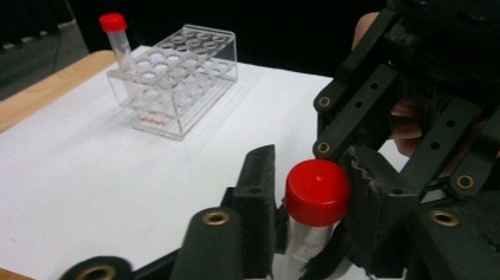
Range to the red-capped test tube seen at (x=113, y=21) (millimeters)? About 287 millimeters from the camera.
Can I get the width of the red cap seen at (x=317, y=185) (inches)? Close to 0.7 inches.
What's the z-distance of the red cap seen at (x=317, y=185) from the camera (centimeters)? I'd say 9.0 centimeters.
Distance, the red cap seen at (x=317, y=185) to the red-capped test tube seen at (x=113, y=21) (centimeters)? 29.8 centimeters or so.
